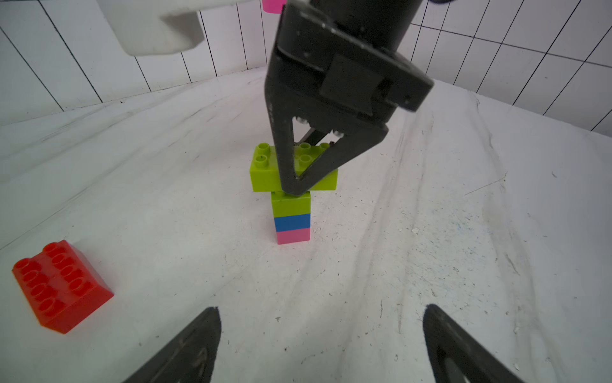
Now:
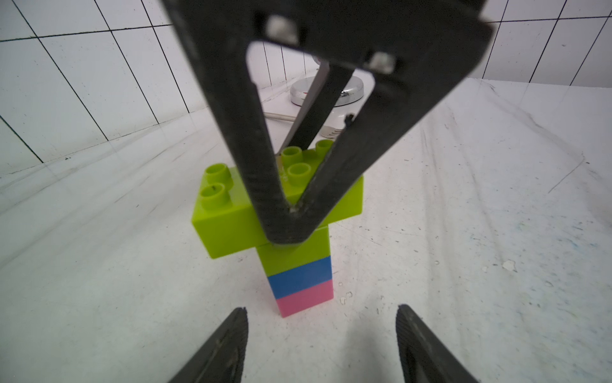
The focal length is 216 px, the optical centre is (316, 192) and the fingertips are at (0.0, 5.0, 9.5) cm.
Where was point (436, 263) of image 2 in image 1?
[374, 222]
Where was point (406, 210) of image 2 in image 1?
[368, 189]
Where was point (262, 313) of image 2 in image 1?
[265, 238]
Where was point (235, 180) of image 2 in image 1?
[272, 154]
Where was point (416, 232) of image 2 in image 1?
[369, 203]
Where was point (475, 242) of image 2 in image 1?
[402, 215]
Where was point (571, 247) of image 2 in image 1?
[456, 227]
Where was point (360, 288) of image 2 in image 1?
[326, 226]
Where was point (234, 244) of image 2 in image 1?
[264, 186]
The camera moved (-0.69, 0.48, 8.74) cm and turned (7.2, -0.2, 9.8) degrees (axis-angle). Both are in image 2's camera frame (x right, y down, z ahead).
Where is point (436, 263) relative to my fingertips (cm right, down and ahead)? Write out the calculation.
Same point in image 1: (374, 222)
Lens distortion: small
With the camera's turn undone = (374, 222) rotated by (-7.2, 0.2, -9.8) degrees = (383, 239)
Parallax in x = 383 − 436 = -53 px
Pixels from centre = 383 − 316 = 67 px
Depth = (focal length × move right − pixels from centre × move ahead) / parallax = (216 × (-0.69) − 67 × 8.74) / (-53) = (-149.04 − 585.58) / (-53) = -734.62 / (-53) = 13.9 cm
Right of the camera ≈ 7.7 cm
Down from the camera ≈ 4.3 cm
Offset = (right, down, depth) − fingertips = (7.7, 4.3, 13.9) − (0.0, 5.0, 9.5) = (7.7, -0.7, 4.4) cm
Is that point where the fingertips would close? no
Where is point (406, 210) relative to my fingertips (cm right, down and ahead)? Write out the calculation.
Same point in image 1: (368, 189)
Lens distortion: small
With the camera's turn undone = (368, 189) rotated by (-7.2, 0.2, -9.8) degrees = (370, 207)
Parallax in x = 370 − 406 = -36 px
Pixels from centre = 370 − 316 = 54 px
Depth = (focal length × move right − pixels from centre × move ahead) / parallax = (216 × (-0.69) − 54 × 8.74) / (-36) = (-149.04 − 471.96) / (-36) = -621 / (-36) = 17.2 cm
Right of the camera = (x − centre x) × depth / focal length = (406 − 316) × 17.2 / 216 = 7.2 cm
Down from the camera = (y − centre y) × depth / focal length = (210 − 192) × 17.2 / 216 = 1.4 cm
Offset = (right, down, depth) − fingertips = (7.2, 1.4, 17.2) − (0.0, 5.0, 9.5) = (7.2, -3.6, 7.7) cm
Is that point where the fingertips would close? no
